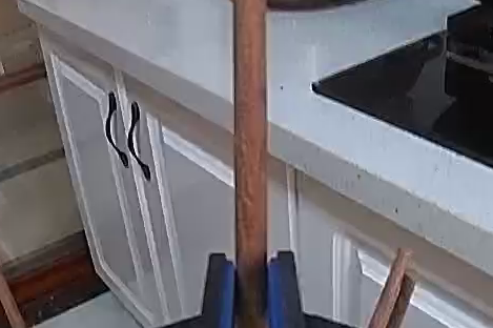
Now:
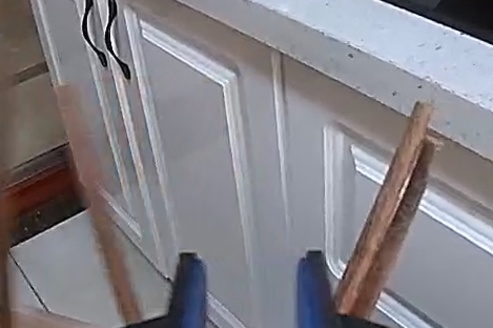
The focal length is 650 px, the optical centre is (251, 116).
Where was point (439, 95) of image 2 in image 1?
[436, 212]
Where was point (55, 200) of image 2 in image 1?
[70, 285]
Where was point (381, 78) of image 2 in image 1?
[385, 196]
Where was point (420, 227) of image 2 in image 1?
out of view
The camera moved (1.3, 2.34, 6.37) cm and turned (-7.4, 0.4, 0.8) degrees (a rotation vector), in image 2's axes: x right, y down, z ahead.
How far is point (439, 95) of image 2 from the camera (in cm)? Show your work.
Match in image 1: (436, 212)
Lens distortion: too large to triangulate
Depth ≈ 41.3 cm
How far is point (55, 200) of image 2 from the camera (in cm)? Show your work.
Match in image 1: (70, 285)
Lens distortion: too large to triangulate
Depth ≈ 153.9 cm
